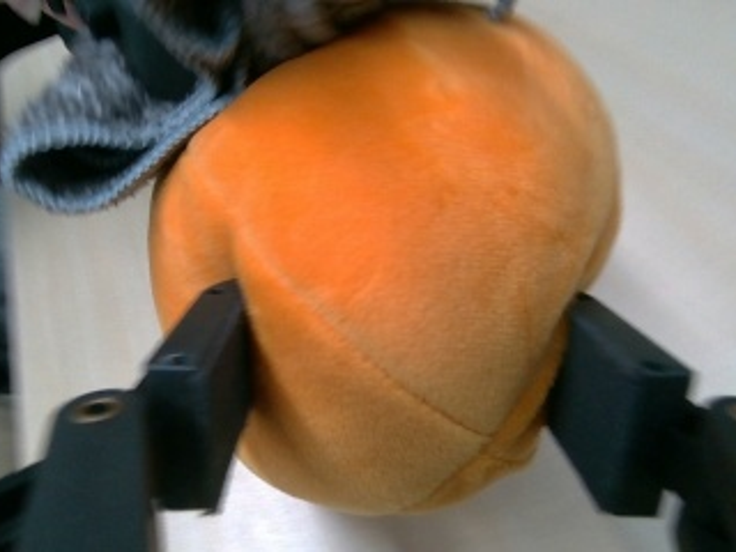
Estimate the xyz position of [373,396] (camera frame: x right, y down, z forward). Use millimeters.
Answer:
(1, 17, 72)

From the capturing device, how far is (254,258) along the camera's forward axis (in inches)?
3.01

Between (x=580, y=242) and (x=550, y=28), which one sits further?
(x=550, y=28)

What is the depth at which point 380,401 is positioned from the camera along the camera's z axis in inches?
2.83

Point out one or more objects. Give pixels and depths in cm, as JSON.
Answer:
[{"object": "table", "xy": [730, 148], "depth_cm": 21.7}, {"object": "orange plush ball", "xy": [385, 251], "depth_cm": 7.4}]

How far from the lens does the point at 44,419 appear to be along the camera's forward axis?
18.9 cm

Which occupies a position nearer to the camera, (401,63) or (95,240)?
(401,63)

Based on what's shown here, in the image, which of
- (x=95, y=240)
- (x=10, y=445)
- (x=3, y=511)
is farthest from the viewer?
(x=10, y=445)

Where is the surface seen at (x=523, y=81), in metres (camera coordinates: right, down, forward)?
(0.025, -0.032, 0.082)

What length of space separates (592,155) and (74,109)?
0.097m

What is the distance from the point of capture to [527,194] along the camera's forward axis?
0.241 feet

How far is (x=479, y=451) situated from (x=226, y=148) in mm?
72

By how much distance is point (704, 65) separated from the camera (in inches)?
9.90

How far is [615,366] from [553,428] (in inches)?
0.87

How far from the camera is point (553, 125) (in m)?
0.080

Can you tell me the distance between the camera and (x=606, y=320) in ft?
0.270

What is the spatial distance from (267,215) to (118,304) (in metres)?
0.160

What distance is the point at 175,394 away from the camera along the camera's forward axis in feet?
0.214
